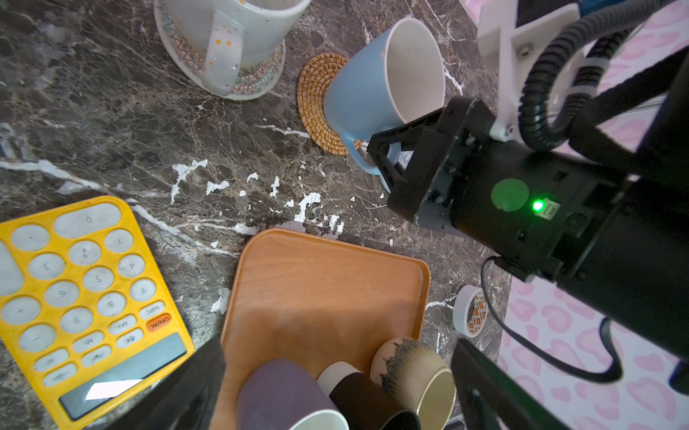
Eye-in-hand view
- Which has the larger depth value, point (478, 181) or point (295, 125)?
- Point (295, 125).
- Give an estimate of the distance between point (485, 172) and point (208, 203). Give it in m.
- 0.22 meters.
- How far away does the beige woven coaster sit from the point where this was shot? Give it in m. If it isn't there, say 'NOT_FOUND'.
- 0.23 meters.
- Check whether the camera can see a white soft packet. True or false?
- False.
